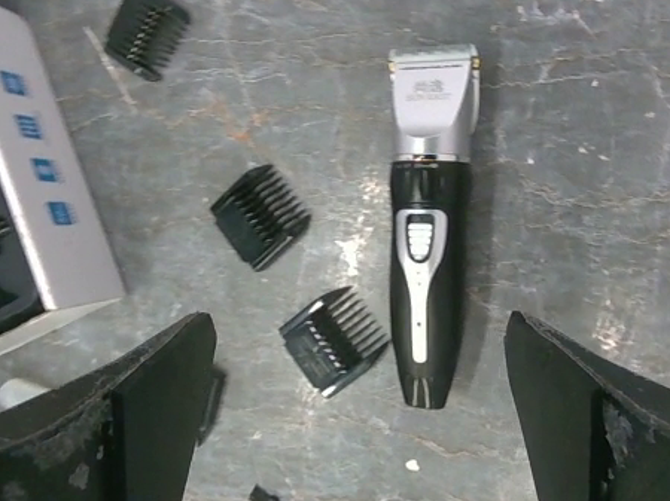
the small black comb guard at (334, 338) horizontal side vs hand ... left
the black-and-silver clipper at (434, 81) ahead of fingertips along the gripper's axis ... 16.2 centimetres
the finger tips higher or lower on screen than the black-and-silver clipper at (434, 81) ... lower
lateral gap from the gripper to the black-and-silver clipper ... 3.6 centimetres to the right
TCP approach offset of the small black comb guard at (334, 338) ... 9.2 centimetres
